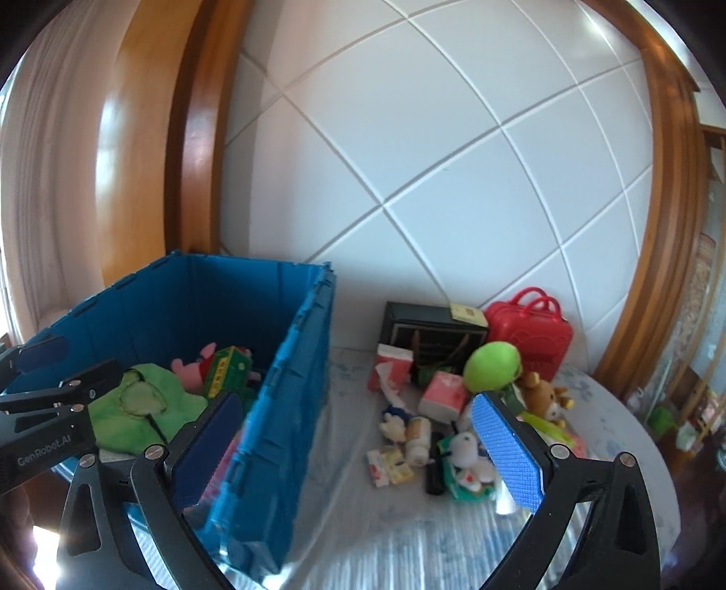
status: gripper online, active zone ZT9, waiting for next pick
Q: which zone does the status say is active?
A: The active zone is ZT9.
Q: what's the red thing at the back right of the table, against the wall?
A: a red case with handles
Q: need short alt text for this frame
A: Robot gripper facing a toy-strewn table and blue bin
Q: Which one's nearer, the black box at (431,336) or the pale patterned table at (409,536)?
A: The pale patterned table
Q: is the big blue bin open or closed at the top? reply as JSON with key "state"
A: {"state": "open"}
